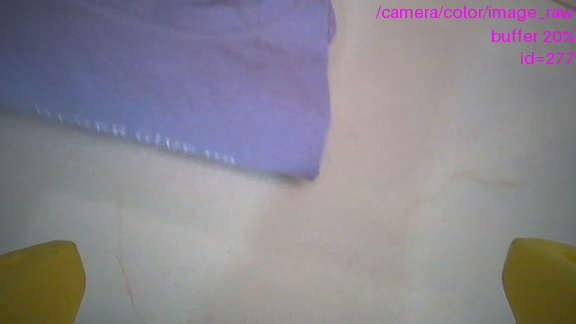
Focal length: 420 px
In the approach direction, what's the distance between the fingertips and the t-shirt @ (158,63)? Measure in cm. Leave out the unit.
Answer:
15.5
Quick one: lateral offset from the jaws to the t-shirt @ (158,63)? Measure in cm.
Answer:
left by 7.5
